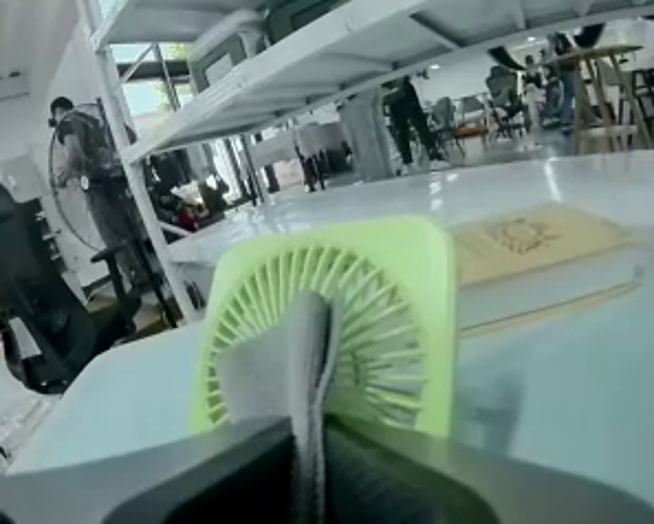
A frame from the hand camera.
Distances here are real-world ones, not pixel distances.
Measured point to point, the spot at pixel (106,3) and the spot at pixel (500,289) are 19.2 ft apart.
Measured point to point, the spot at pixel (109,381) and the spot at pixel (483,97) are 17.0 ft apart.
Measured point to point, the spot at pixel (1,172) and the spot at pixel (293,144) are 10.4 ft apart.
Seen from the camera, the spot at pixel (461,7) lies at a depth of 1.7 ft.
